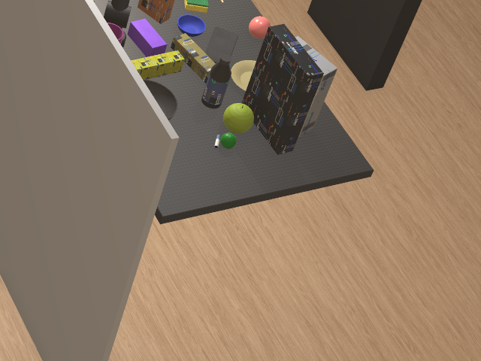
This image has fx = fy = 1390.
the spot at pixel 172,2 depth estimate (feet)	13.0
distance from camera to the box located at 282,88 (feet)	11.9
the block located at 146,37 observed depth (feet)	12.6
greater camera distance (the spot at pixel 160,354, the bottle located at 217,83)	spot at pixel 160,354
